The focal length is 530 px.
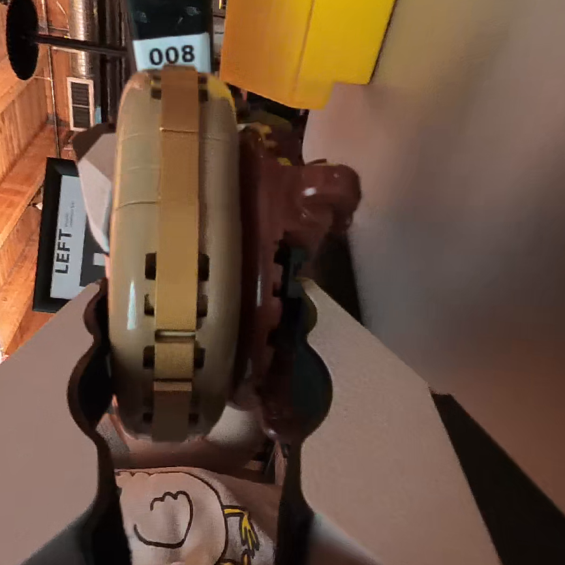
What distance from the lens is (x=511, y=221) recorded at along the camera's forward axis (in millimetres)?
179

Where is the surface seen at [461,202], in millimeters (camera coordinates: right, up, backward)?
(65, 29, -215)

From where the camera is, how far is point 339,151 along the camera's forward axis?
45.2 cm

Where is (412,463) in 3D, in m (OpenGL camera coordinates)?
(0.019, -0.028, -0.081)

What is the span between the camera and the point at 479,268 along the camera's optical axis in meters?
0.193

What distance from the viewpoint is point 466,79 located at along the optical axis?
0.231 meters

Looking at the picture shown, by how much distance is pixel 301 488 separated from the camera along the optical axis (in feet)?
0.242

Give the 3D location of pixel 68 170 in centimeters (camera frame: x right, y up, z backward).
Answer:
(-34.9, 17.5, -81.4)

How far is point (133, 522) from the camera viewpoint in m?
0.357

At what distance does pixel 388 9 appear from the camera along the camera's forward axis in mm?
351

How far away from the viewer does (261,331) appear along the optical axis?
117 mm

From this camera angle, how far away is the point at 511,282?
173 mm
